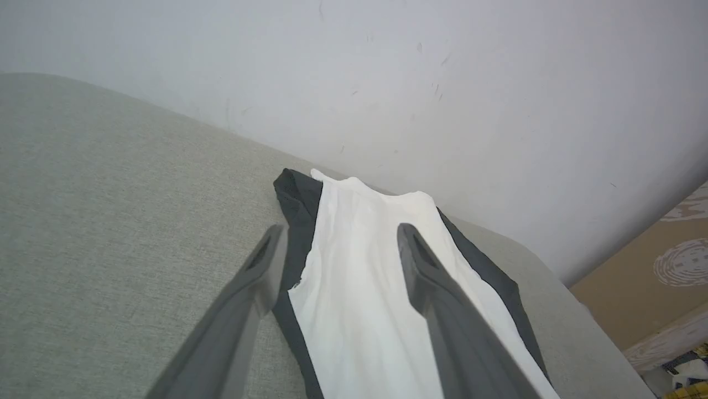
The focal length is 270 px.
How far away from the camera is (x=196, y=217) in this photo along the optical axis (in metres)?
0.26

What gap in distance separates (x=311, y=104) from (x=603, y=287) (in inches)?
41.82

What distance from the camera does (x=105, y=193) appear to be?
0.24 metres

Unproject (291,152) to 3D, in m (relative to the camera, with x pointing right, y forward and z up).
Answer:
(-0.141, 0.638, 0.092)

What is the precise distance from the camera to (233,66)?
20.80 inches

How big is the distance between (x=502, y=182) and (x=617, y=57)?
14.74 inches

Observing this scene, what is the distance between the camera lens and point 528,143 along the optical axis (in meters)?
0.68

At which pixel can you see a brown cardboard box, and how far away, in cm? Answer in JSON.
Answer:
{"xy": [652, 276], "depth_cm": 71.8}

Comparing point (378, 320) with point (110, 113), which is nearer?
point (378, 320)

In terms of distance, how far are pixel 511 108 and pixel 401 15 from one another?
1.099 feet

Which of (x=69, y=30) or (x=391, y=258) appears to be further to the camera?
(x=69, y=30)

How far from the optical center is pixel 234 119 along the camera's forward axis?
23.00 inches

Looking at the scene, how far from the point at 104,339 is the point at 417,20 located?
2.022ft

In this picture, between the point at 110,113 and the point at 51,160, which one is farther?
the point at 110,113

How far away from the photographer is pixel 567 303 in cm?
44.3

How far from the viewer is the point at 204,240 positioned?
247 millimetres

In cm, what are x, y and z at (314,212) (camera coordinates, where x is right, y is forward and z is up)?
(-4.2, 30.1, -2.2)

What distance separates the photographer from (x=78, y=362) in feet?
0.49
